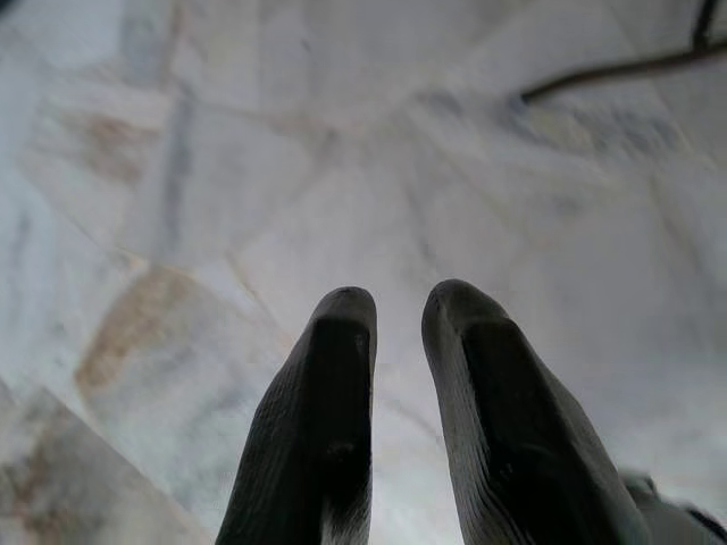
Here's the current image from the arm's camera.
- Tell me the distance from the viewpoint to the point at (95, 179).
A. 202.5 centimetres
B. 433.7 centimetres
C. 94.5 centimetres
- C
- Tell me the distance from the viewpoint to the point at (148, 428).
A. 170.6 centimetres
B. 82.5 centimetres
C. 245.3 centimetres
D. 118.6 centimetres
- B
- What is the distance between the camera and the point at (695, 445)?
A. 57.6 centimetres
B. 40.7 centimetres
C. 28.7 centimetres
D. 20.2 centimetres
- A
